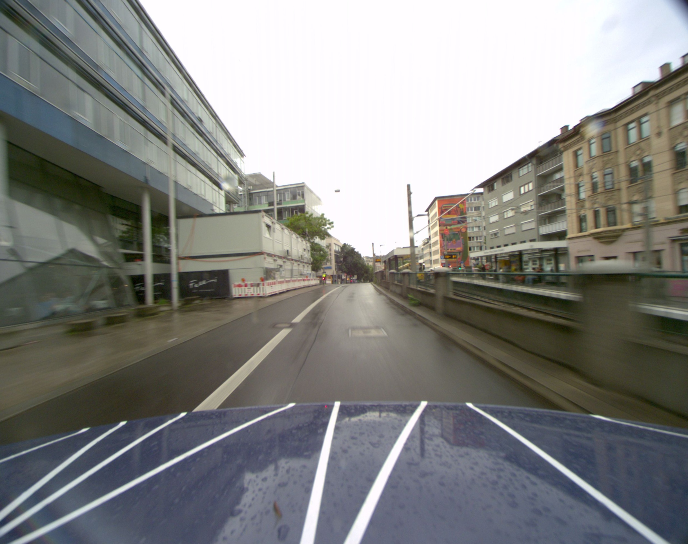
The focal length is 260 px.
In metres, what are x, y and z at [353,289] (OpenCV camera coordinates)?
(0.73, 1.59, 22.82)

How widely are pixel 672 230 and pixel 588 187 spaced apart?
29.3 feet

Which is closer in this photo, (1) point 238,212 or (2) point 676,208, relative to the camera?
(1) point 238,212

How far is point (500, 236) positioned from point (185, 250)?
4583 cm

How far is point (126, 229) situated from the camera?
68.3 feet

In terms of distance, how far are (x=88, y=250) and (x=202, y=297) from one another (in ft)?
19.6

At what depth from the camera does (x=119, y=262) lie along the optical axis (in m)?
14.8

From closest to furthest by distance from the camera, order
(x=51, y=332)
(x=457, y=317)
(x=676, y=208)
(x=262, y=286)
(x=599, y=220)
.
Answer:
(x=457, y=317), (x=51, y=332), (x=262, y=286), (x=676, y=208), (x=599, y=220)

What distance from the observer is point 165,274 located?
18.8m

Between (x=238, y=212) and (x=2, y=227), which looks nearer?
(x=2, y=227)

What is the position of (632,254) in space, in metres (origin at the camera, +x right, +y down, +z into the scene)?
(27.51, -1.70, 25.25)

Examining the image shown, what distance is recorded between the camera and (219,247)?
56.2 feet

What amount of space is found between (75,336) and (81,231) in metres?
8.60

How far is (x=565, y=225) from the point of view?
105 feet

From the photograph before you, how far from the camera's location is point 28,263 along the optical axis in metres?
9.35

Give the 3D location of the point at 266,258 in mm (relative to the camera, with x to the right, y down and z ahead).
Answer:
(-5303, -870, 17194)

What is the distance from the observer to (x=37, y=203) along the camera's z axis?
10.8 metres

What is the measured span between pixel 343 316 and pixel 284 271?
42.0 ft

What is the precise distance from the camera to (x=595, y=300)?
2.83 metres

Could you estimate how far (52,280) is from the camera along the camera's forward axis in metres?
15.3

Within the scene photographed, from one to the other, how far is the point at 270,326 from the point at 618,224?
34.8 m

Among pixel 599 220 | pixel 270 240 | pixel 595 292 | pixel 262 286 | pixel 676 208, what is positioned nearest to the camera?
pixel 595 292
